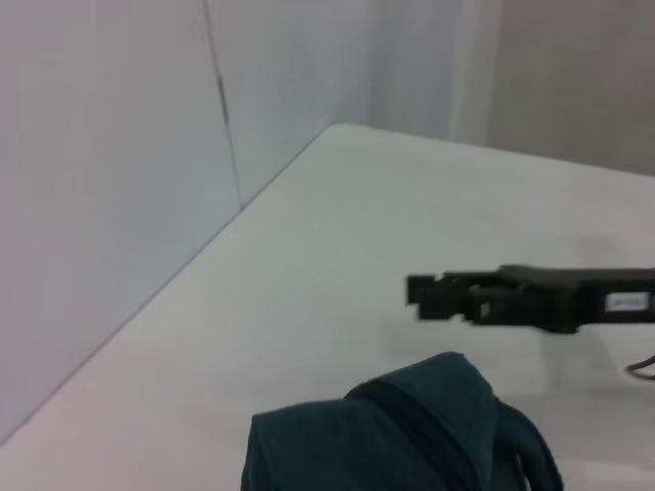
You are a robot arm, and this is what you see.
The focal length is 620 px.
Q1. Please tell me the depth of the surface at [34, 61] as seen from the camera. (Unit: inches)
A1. roughly 14 in

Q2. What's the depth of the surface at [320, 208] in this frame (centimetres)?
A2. roughly 63 cm

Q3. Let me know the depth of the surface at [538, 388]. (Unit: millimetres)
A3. roughly 456 mm

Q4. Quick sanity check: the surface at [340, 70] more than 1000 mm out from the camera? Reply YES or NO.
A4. NO

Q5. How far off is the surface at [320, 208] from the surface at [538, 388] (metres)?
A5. roughly 0.28 m

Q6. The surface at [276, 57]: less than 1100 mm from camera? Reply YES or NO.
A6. YES

